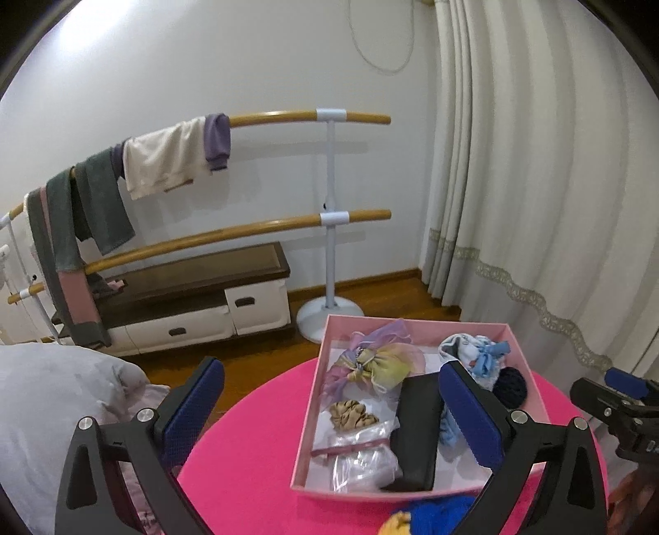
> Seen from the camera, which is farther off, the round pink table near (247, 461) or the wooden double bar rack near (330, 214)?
The wooden double bar rack.
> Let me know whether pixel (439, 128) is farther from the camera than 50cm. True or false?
True.
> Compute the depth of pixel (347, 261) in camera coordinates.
Around 150.0cm.
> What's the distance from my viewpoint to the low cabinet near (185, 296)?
Around 104.0cm.
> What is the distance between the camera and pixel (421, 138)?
Around 117.3cm.
